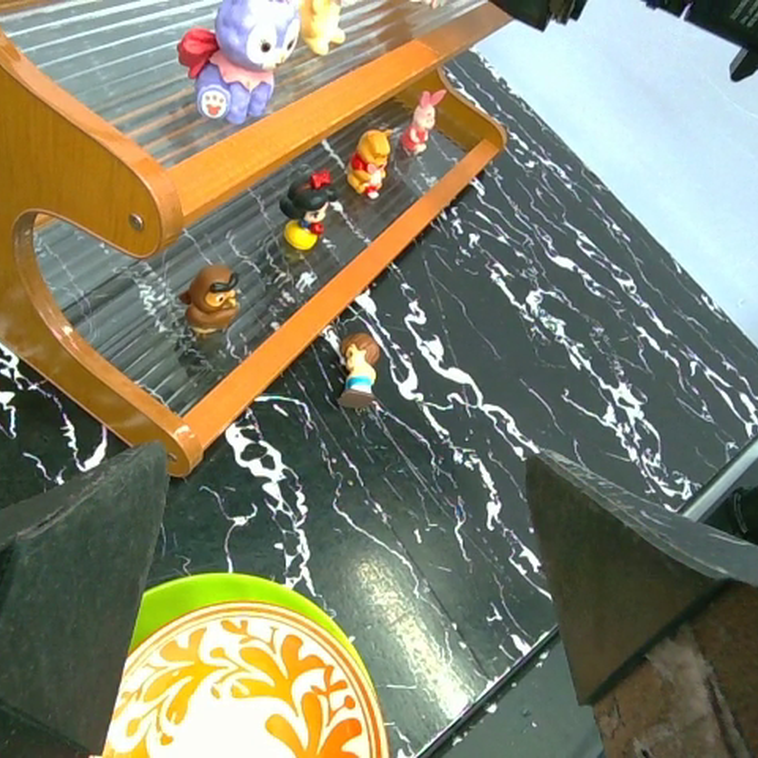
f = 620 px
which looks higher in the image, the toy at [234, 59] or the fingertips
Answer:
the toy at [234, 59]
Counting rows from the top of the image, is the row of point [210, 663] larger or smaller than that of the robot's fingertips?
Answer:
larger
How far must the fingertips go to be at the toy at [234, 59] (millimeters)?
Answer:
~181 mm
